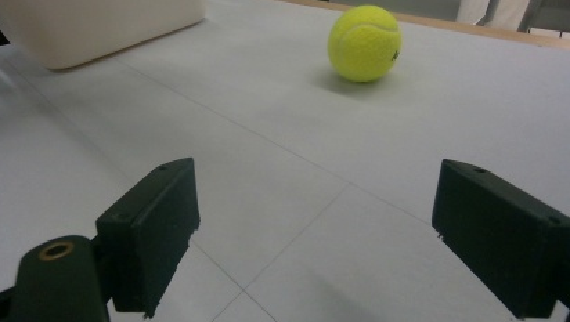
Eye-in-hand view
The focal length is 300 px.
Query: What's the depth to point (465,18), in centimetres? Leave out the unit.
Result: 145.1
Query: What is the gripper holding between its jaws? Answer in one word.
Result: Nothing
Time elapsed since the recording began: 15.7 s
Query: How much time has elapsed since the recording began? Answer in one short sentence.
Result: 15.7 s have elapsed since the recording began.
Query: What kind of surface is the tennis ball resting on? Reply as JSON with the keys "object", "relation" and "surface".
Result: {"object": "tennis ball", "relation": "on", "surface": "tabletop"}
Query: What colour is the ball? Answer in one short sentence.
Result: The ball is bright yellow-green.
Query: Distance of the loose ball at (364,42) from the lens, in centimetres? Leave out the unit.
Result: 24.8
